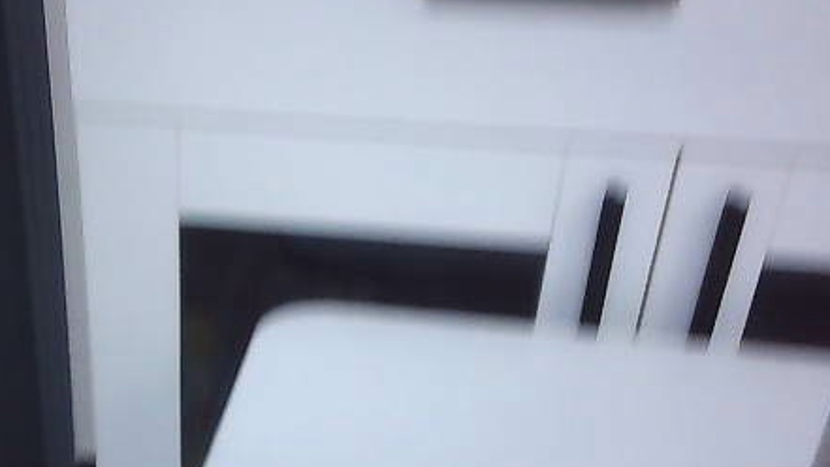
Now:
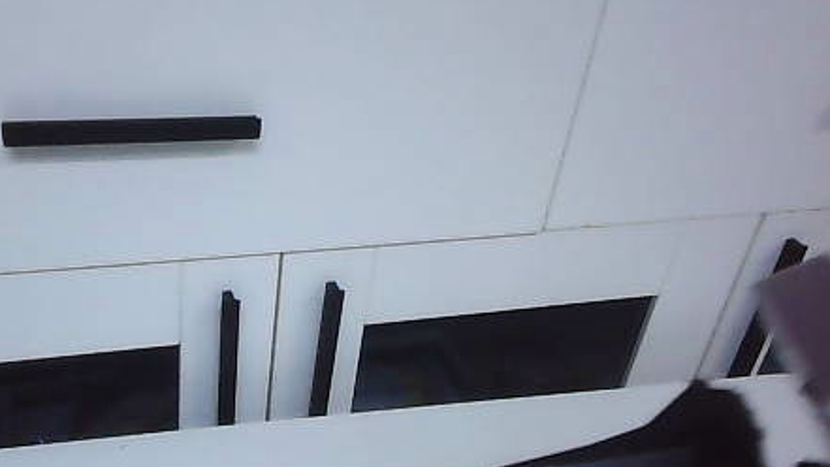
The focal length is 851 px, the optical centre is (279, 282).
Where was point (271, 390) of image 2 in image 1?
[641, 324]
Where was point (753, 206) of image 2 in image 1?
out of view
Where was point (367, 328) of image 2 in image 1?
[768, 271]
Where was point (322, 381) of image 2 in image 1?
[703, 326]
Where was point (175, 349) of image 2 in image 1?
[542, 252]
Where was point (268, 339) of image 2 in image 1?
[647, 257]
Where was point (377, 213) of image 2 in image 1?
[800, 117]
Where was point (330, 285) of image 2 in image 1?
[731, 197]
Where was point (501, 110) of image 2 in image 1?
out of view
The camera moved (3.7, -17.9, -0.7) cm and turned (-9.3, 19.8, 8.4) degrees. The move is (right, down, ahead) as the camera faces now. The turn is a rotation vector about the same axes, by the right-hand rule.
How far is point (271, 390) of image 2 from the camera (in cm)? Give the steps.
In image 1: (641, 324)
Lens distortion: small
Without the rotation = (641, 324) rotated by (9.3, -19.8, -8.4) degrees = (322, 158)
Parallax in y = 158 − 390 = -232 px
Pixels from centre = 158 − 282 = -124 px
Depth = (focal length × move down − pixels from centre × move ahead) ÷ parallax = (851 × (-17.9) − (-124) × (-0.7)) ÷ (-232) = (-15232.9 − 86.8) ÷ (-232) = -15319.7 ÷ (-232) = 66.0 cm
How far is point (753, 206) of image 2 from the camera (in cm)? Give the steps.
In image 1: out of view, so can't triangulate
Estimated depth ≈ 68.0 cm
